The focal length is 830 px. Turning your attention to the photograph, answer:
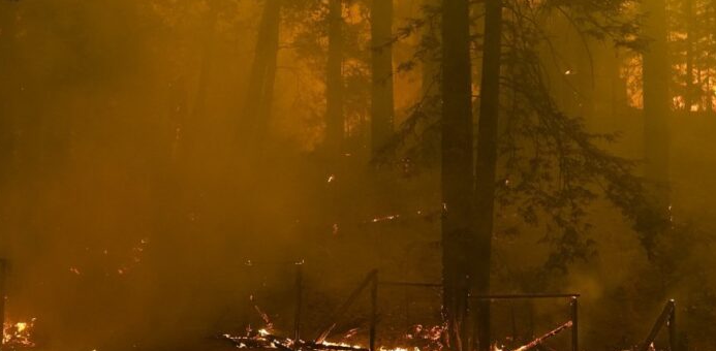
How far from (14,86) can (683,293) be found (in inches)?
651

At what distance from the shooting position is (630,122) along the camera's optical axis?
96.9 feet

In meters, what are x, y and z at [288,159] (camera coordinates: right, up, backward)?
(-2.31, 0.54, -27.79)

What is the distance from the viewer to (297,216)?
73.5ft

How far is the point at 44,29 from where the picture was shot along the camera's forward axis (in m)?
20.0

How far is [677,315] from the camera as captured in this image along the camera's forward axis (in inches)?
684

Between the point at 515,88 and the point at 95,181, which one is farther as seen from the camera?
the point at 95,181

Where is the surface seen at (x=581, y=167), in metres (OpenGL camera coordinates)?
(4.00, 0.14, -14.92)

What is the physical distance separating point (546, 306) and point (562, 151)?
4414 millimetres

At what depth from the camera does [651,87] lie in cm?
1963

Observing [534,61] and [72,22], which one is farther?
[72,22]

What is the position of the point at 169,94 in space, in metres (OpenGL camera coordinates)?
(-7.03, 3.04, -31.18)

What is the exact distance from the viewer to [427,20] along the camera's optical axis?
1534 cm

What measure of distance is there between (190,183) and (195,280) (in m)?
5.07

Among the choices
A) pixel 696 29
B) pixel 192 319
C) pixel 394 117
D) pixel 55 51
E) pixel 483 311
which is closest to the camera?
pixel 483 311

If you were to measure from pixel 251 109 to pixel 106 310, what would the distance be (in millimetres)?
7047

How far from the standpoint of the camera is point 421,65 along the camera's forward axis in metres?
29.7

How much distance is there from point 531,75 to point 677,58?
2492 cm

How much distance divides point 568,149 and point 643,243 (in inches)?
81.9

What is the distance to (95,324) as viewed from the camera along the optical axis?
1657 centimetres

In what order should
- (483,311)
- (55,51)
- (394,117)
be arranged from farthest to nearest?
(394,117)
(55,51)
(483,311)

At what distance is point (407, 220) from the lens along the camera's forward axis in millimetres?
20808

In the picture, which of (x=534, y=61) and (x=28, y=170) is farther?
(x=28, y=170)
